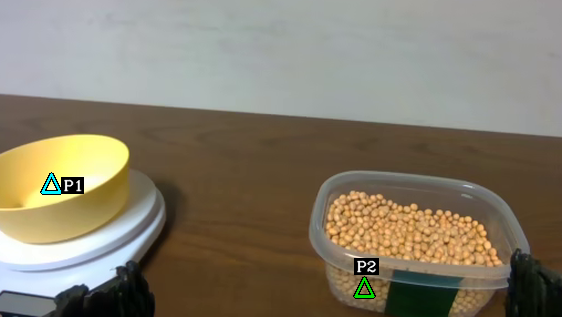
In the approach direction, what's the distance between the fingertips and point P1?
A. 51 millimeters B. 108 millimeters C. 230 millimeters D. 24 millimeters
C. 230 millimeters
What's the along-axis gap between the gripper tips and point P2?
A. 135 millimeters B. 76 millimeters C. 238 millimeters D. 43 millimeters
A. 135 millimeters
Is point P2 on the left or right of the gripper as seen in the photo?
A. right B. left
A. right
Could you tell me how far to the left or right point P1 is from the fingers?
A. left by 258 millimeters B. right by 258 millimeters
A. left by 258 millimeters
